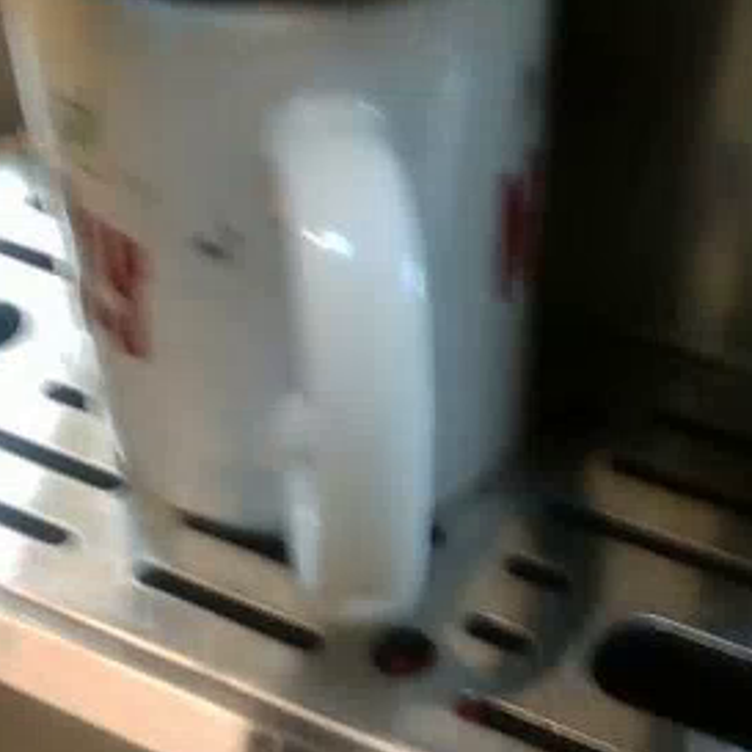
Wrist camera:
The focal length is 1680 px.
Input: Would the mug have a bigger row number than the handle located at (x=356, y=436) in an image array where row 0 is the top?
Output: no
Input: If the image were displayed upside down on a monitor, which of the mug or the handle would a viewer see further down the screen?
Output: the mug
